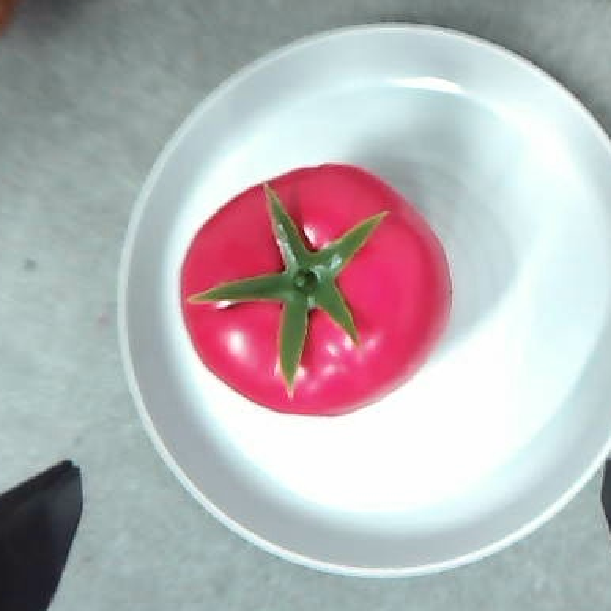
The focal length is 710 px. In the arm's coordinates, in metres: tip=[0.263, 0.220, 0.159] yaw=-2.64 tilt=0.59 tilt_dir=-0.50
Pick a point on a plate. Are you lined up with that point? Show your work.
Plate: pixel (421, 482)
Spot straight below the gripper: (467, 438)
Error right in the picture ≈ -0.015 m
Error up in the picture ≈ -0.016 m
Picture right, in the arm's axes = (cos(yaw), sin(yaw)) = (cos(-2.64), sin(-2.64)) = (-0.877, -0.481)
Picture up, in the arm's axes = (-sin(yaw), cos(yaw)) = (0.481, -0.877)
Move = error right × picture right + error up × picture up = -0.015 × (-0.877, -0.481) + (-0.016) × (0.481, -0.877) = (0.005, 0.021) m
Target = tip + move = (0.263, 0.220) + (0.005, 0.021) = (0.268, 0.241) m
Length of the move = √(0.005² + 0.021²) = 0.022 m
Lined up (within 0.02 m)? 0.022 ≥ 0.02, so no
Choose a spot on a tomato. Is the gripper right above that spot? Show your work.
Tomato: pixel (317, 281)
Spot straight below the gripper: (467, 438)
Error right in the picture ≈ -0.028 m
Error up in the picture ≈ 0.045 m
Picture right, in the arm's axes = (cos(yaw), sin(yaw)) = (cos(-2.64), sin(-2.64)) = (-0.877, -0.481)
Picture up, in the arm's axes = (-sin(yaw), cos(yaw)) = (0.481, -0.877)
Move = error right × picture right + error up × picture up = -0.028 × (-0.877, -0.481) + 0.045 × (0.481, -0.877) = (0.046, -0.026) m
Target = tip + move = (0.263, 0.220) + (0.046, -0.026) = (0.309, 0.194) m
Length of the move = √(0.046² + (-0.026)²) = 0.053 m
Lined up (within 0.02 m)? 0.053 ≥ 0.02, so no
